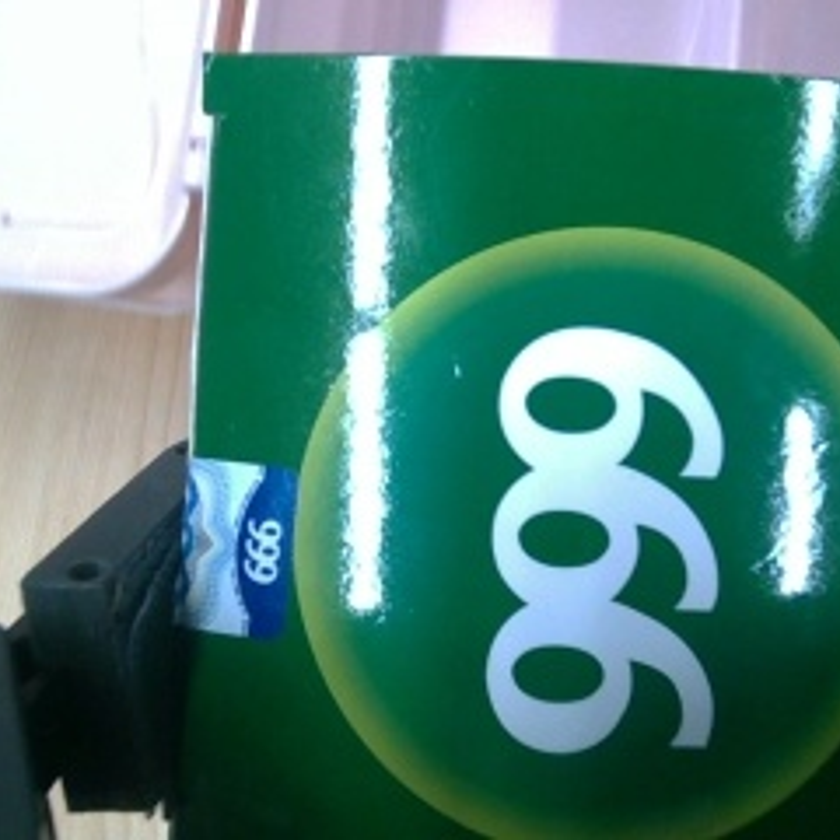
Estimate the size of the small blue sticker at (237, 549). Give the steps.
True size ≈ 1.6 cm
Endpoints: (229, 631), (247, 464)
Size in the image = √((247 - 229)² + (631 - 464)²) = 168 px
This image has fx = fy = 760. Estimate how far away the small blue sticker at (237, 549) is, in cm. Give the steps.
Distance = focal length · true size / size in the image = 760 · 1.6 / 168 = 7.2 cm
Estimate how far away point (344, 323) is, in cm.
7.1
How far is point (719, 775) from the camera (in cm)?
6.9
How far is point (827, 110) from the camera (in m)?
0.071
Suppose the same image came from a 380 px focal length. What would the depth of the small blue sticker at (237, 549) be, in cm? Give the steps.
Distance = focal length · true size / size in the image = 380 · 1.6 / 168 = 3.6 cm
